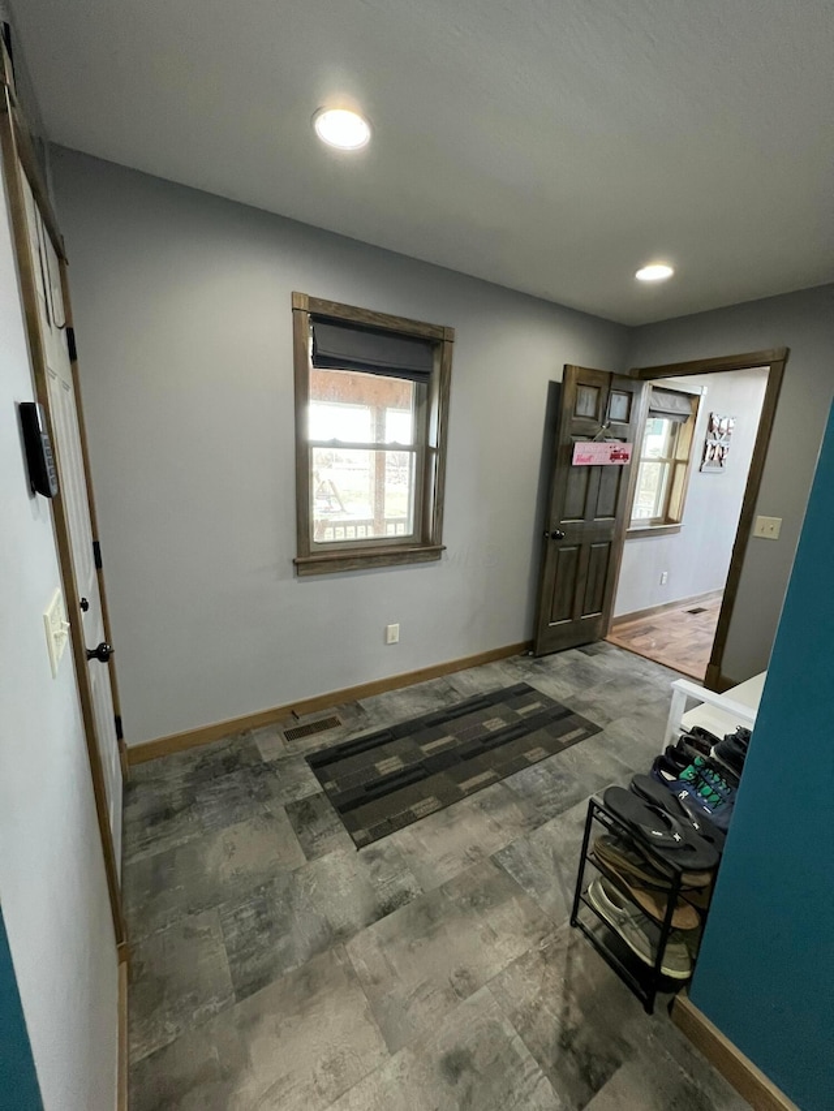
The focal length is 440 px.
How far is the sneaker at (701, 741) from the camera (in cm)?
153.8
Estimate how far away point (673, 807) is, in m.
1.27
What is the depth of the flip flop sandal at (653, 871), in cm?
121.9
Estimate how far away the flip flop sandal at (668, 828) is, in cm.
117.1
